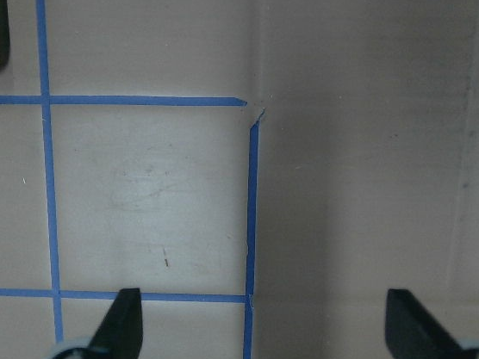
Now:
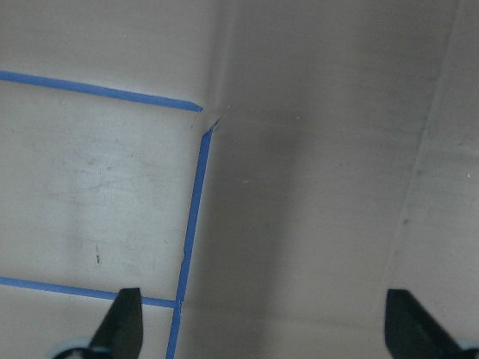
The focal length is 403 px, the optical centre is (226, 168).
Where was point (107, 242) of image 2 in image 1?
[173, 244]
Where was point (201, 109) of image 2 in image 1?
[245, 103]
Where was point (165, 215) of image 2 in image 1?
[225, 211]
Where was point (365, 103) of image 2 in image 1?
[405, 73]
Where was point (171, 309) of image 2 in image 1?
[243, 304]
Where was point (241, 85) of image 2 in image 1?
[281, 74]
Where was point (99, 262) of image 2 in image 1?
[168, 265]
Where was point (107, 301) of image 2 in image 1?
[180, 303]
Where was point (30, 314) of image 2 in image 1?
hidden
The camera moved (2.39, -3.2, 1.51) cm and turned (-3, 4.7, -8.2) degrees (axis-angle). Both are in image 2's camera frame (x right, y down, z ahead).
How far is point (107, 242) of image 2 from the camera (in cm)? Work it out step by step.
In image 1: (173, 244)
Lens distortion: small
Without the rotation = (173, 244) rotated by (3, -4.7, 8.2) degrees = (131, 213)
Parallax in y = 213 - 242 = -29 px
Pixels from centre = 213 - 168 = 45 px
Depth = (focal length * move down - pixels from centre * move ahead) / parallax = (403 * (-3.2) - 45 * 1.51) / (-29) = (-1289.6 - 67.95) / (-29) = -1357.55 / (-29) = 46.8 cm
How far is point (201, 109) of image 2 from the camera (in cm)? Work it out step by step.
In image 1: (245, 103)
Lens distortion: small
Without the rotation = (245, 103) rotated by (3, -4.7, 8.2) degrees = (223, 82)
Parallax in y = 82 - 109 = -27 px
Pixels from centre = 82 - 168 = -86 px
Depth = (focal length * move down - pixels from centre * move ahead) / parallax = (403 * (-3.2) - (-86) * 1.51) / (-27) = (-1289.6 - (-129.86)) / (-27) = -1159.74 / (-27) = 43.0 cm
